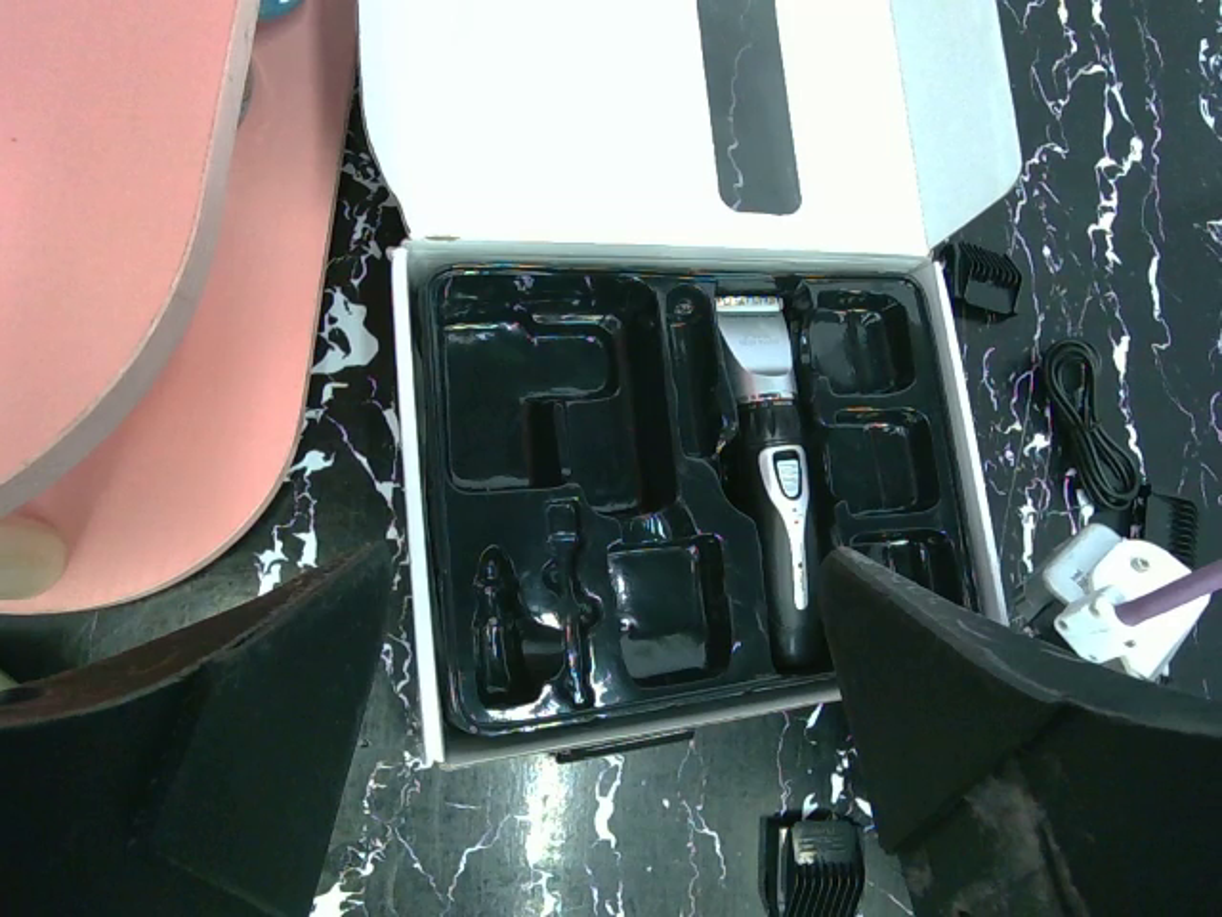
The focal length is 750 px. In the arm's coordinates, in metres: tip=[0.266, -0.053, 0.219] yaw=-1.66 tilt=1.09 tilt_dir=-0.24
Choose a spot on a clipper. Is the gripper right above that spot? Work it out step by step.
Clipper: pixel (783, 554)
Where the gripper would land: (495, 590)
Offset right in the picture ~ 0.131 m
Offset up in the picture ~ 0.019 m
Picture right, in the arm's axes = (cos(yaw), sin(yaw)) = (cos(-1.66), sin(-1.66)) = (-0.089, -0.996)
Picture up, in the arm's axes = (-sin(yaw), cos(yaw)) = (0.996, -0.089)
Move = offset right * picture right + offset up * picture up = 0.131 * (-0.089, -0.996) + 0.019 * (0.996, -0.089) = (0.007, -0.132) m
New position = tip + move = (0.266, -0.053) + (0.007, -0.132) = (0.273, -0.185) m
Length of the move = sqrt(0.007**2 + (-0.132)**2) = 0.132 m
Lined up (within 0.02 m)? 0.132 >= 0.02, so no
